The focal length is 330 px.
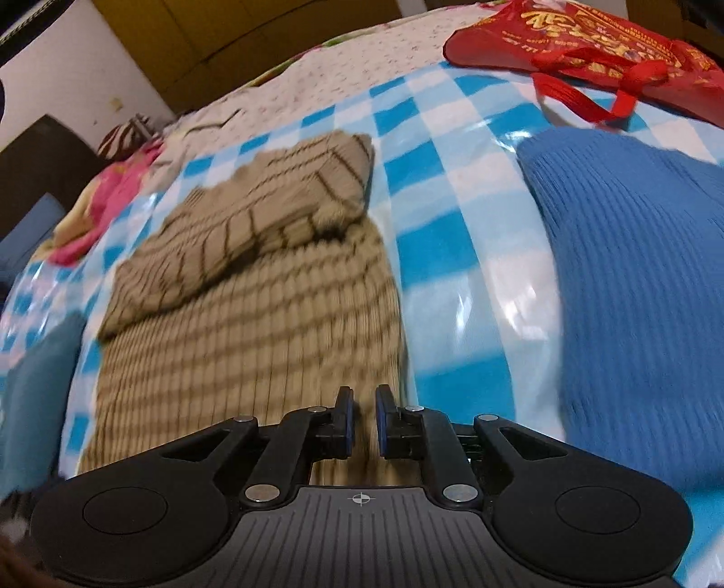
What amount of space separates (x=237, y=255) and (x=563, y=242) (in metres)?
0.250

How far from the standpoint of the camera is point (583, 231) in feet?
0.477

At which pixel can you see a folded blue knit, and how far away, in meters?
[634,281], 0.117 meters

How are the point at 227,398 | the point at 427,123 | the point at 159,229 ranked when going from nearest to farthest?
the point at 227,398 → the point at 427,123 → the point at 159,229

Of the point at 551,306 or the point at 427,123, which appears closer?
the point at 551,306

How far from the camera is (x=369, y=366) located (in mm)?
184

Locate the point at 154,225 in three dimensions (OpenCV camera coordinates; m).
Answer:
(-0.334, -0.137, 0.456)

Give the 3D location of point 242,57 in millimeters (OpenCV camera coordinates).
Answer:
(-773, -1630, 1612)

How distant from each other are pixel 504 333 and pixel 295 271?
0.531 ft

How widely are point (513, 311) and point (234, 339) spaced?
195 millimetres

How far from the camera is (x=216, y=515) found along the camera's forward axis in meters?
0.048

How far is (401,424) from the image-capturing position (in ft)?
0.314

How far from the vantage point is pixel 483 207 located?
22.0cm

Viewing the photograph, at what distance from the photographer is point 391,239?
246 millimetres

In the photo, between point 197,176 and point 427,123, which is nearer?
point 427,123

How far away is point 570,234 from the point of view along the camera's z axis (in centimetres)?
15.3

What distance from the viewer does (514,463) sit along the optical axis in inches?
2.50

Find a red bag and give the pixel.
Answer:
[588,50]

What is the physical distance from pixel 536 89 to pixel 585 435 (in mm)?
292
